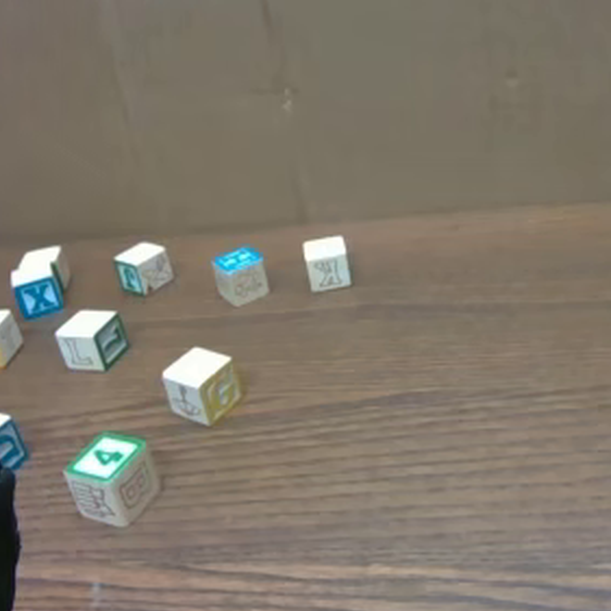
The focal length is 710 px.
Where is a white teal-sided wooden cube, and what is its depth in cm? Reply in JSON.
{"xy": [111, 472], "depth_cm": 33.4}
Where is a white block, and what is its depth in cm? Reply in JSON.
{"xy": [203, 383], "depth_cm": 39.5}
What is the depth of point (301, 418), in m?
0.401
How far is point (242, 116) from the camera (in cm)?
62.1
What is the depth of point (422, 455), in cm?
36.1
